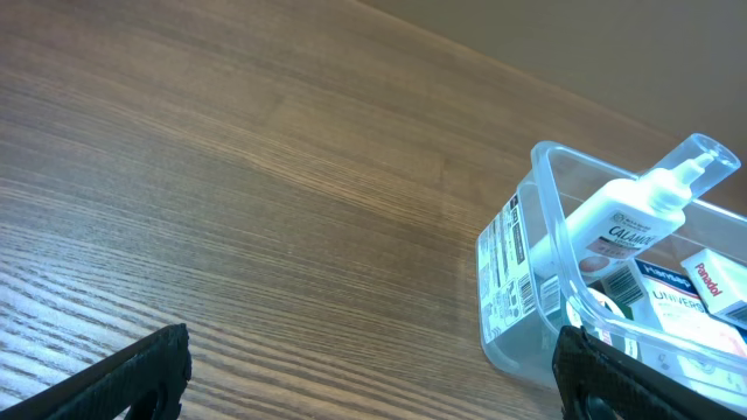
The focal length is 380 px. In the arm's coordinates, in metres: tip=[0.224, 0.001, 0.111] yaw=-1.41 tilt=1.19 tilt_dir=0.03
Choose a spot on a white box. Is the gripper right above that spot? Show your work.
White box: at (717, 273)
Going straight down, the gripper lands: below the image
Error right in the image ≈ 0.288 m
Error up in the image ≈ 0.111 m
Image right, in the arm's axes = (cos(yaw), sin(yaw)) = (cos(-1.41), sin(-1.41)) = (0.160, -0.987)
Image up, in the arm's axes = (-sin(yaw), cos(yaw)) = (0.987, 0.160)
Move = error right × image right + error up × image up = 0.288 × (0.160, -0.987) + 0.111 × (0.987, 0.160) = (0.156, -0.266) m
Target = tip + move = (0.224, 0.001) + (0.156, -0.266) = (0.380, -0.265) m
Distance to move = √(0.156² + (-0.266)²) = 0.308 m
Lined up (within 0.02 m)? 0.308 ≥ 0.02, so no
